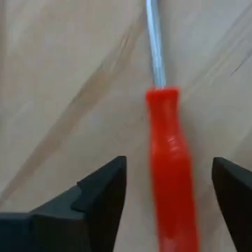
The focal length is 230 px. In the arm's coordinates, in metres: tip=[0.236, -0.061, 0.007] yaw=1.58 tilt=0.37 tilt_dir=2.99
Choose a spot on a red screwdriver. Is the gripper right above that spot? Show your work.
Red screwdriver: at (168, 168)
Going straight down, the gripper lands at: (168, 167)
Offset right in the image ≈ 0.000 m
Offset up in the image ≈ -0.001 m
Image right, in the arm's axes = (cos(yaw), sin(yaw)) = (cos(1.58), sin(1.58)) = (-0.009, 1.000)
Image up, in the arm's axes = (-sin(yaw), cos(yaw)) = (-1.000, -0.009)
Move = offset right × image right + offset up × image up = 0.000 × (-0.009, 1.000) + (-0.001) × (-1.000, -0.009) = (0.001, 0.000) m
Target = tip + move = (0.236, -0.061) + (0.001, 0.000) = (0.237, -0.061) m
Length of the move = √(0.001² + 0.000²) = 0.001 m
Lined up (within 0.02 m)? 0.001 < 0.02, so yes
